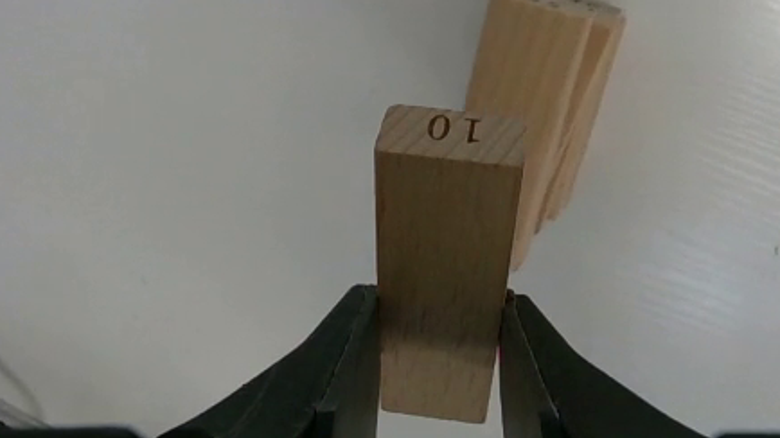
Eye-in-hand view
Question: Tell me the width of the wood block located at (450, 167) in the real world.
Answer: 2.3 cm

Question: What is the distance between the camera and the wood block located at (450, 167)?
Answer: 11.2 cm

